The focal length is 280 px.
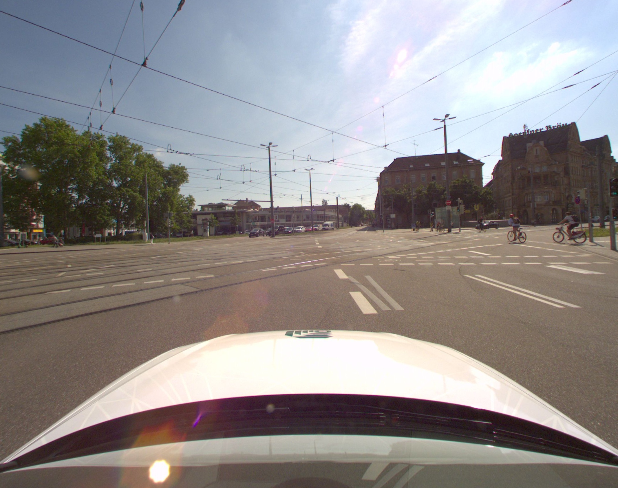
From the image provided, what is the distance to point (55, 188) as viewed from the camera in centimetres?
4047

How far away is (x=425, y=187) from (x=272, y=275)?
75.0 m

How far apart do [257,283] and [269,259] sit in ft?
18.5

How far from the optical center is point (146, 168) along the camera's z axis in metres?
53.6

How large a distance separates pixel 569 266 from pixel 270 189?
36.2 meters

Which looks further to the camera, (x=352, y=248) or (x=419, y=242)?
(x=419, y=242)

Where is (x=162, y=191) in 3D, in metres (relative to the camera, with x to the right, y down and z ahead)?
(-28.87, -10.27, 54.14)

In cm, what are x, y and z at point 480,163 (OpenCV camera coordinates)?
(4327, -2023, 7039)

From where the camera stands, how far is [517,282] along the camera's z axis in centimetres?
700

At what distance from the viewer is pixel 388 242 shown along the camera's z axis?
2049 cm

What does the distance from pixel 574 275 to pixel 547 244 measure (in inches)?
433

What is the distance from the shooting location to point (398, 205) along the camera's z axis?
6838 cm

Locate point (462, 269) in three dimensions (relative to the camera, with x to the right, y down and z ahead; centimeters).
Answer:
(475, 77, 887)

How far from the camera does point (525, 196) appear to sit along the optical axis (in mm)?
73658

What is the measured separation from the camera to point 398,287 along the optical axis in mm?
6653

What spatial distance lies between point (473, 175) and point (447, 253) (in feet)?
232

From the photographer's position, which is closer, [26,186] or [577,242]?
[577,242]

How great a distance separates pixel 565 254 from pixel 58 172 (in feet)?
176

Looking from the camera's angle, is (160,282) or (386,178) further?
(386,178)

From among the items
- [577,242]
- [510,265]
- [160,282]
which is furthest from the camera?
[577,242]

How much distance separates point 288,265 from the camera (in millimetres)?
10551

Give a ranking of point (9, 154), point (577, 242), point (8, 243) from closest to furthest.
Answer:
point (577, 242) → point (8, 243) → point (9, 154)

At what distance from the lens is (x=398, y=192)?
67.2m
